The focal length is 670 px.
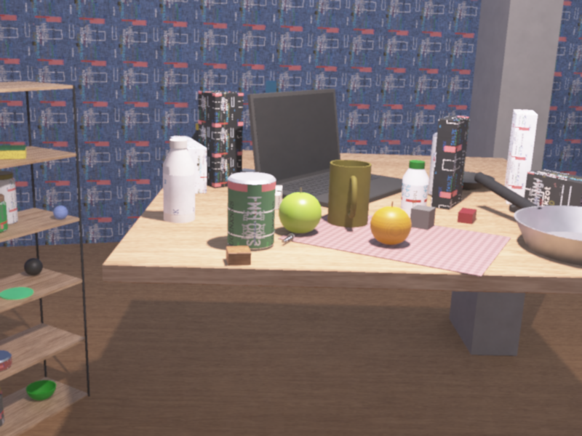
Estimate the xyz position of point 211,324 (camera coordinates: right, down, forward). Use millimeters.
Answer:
(-336, 449, 2831)

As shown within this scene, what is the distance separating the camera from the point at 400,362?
2.55m

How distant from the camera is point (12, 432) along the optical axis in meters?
2.01

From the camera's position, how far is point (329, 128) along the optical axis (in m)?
1.61

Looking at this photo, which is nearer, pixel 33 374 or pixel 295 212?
pixel 295 212

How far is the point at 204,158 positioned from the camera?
1383 millimetres

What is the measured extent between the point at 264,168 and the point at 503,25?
1.36 meters

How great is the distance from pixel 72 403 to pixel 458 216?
151.4 cm

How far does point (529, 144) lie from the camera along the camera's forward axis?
135.8 centimetres

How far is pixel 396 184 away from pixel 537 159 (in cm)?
115.3

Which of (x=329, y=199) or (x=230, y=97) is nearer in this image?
(x=329, y=199)

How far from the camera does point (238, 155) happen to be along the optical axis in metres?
1.47

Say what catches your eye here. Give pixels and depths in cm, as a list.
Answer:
- block [238, 256]: 96.0 cm
- mug [349, 193]: 115.9 cm
- can [251, 210]: 101.1 cm
- laptop [303, 142]: 152.5 cm

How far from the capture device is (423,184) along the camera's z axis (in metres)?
1.25

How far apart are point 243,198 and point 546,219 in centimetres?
55.4

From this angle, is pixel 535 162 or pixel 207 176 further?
pixel 535 162

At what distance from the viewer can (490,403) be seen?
2281 mm

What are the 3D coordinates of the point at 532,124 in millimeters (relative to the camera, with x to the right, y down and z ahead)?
(483, -187, 1347)
